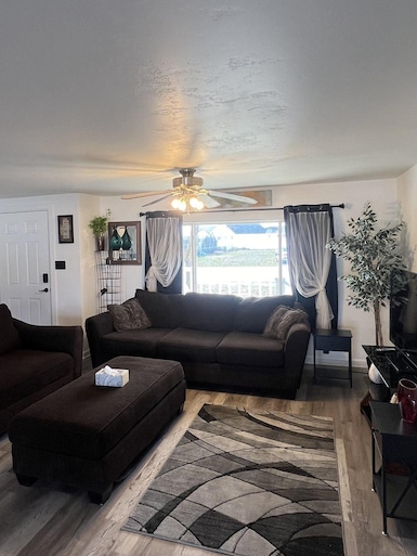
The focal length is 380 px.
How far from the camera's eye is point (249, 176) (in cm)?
397

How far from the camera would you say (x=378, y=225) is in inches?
178

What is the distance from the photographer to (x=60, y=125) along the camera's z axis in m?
2.00

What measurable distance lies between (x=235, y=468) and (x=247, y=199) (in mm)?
2222

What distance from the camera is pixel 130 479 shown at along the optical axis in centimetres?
263

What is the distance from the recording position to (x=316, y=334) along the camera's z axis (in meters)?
4.37

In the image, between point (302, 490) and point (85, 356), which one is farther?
point (85, 356)

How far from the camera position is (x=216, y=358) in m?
4.12

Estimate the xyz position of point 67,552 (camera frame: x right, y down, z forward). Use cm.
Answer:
(-74, 141, 203)

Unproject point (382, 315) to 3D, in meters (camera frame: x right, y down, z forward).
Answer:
(2.09, 0.43, 4.68)

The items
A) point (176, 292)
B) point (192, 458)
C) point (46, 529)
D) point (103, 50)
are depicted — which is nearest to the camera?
point (103, 50)

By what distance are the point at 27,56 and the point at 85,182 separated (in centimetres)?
292

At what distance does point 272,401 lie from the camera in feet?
12.8

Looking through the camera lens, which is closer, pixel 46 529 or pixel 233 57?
pixel 233 57

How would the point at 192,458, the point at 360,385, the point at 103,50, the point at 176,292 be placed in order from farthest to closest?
the point at 176,292 → the point at 360,385 → the point at 192,458 → the point at 103,50

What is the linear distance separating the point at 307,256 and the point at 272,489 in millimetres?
2843

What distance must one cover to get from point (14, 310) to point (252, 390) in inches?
148

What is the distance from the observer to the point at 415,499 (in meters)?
2.44

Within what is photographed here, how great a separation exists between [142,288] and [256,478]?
10.7ft

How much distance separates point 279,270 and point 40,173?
3096 millimetres

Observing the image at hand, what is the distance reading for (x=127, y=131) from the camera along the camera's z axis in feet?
7.04

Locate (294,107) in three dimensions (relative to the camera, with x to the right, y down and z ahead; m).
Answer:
(0.43, -0.87, 1.88)

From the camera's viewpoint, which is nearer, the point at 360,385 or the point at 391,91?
the point at 391,91
